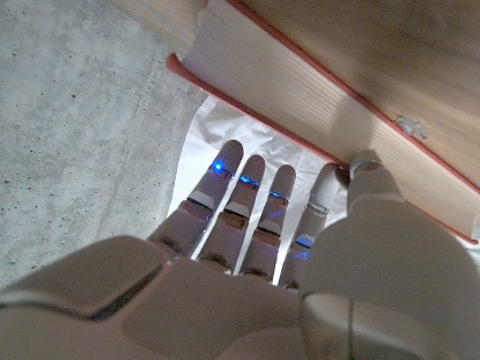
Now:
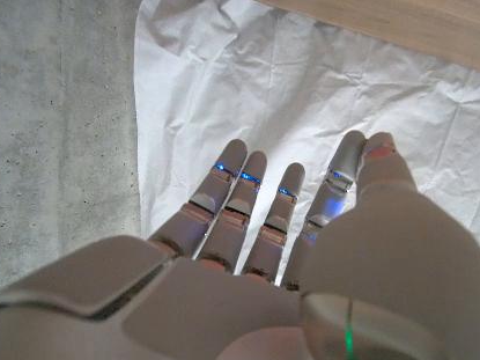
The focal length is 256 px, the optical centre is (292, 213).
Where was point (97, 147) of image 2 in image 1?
[136, 205]
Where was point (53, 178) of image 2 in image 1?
[93, 230]
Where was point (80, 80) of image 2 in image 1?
[136, 157]
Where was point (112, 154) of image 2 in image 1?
[146, 210]
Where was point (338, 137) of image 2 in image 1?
hidden
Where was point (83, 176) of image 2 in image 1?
[118, 228]
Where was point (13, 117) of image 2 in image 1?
[77, 186]
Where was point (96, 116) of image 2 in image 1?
[141, 182]
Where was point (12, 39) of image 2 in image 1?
[94, 134]
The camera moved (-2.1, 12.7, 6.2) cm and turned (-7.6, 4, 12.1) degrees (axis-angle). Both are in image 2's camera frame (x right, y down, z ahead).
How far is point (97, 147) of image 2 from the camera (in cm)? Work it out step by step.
Same point in image 1: (136, 205)
Lens distortion: small, but non-square pixels can throw off triangulation
Depth by eye ≈ 59.4 cm
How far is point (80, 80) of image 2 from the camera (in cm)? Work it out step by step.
Same point in image 1: (136, 157)
Lens distortion: small, but non-square pixels can throw off triangulation
Depth by eye ≈ 50.7 cm
